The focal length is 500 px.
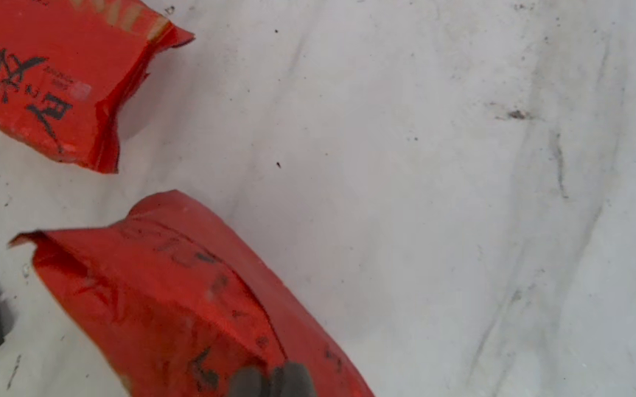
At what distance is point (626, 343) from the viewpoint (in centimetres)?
16.8

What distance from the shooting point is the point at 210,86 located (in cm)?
17.0

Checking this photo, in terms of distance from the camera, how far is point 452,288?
16.7 cm

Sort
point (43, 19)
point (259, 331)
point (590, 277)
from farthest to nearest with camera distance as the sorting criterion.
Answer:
point (590, 277), point (43, 19), point (259, 331)

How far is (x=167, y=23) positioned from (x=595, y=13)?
0.15m

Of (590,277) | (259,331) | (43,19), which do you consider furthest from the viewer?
(590,277)

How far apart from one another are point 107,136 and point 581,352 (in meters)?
0.16

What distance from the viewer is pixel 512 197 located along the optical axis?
17.1 centimetres

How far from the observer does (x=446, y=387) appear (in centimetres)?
16.5

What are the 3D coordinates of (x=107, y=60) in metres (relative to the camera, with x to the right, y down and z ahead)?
(-0.068, -0.042, 0.150)

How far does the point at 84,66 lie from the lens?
5.81 inches

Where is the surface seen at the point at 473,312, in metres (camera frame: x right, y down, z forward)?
(0.047, 0.031, 0.167)

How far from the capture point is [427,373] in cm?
16.5

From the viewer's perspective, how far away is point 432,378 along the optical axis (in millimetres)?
165

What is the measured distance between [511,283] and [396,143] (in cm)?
5.3

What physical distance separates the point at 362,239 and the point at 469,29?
0.257 ft

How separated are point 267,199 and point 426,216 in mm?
52

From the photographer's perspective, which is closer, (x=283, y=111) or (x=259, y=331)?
(x=259, y=331)

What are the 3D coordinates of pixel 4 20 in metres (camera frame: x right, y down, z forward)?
(-0.103, -0.054, 0.145)

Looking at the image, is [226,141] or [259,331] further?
[226,141]

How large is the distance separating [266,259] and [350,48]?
0.243ft

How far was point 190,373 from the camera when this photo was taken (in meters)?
0.10
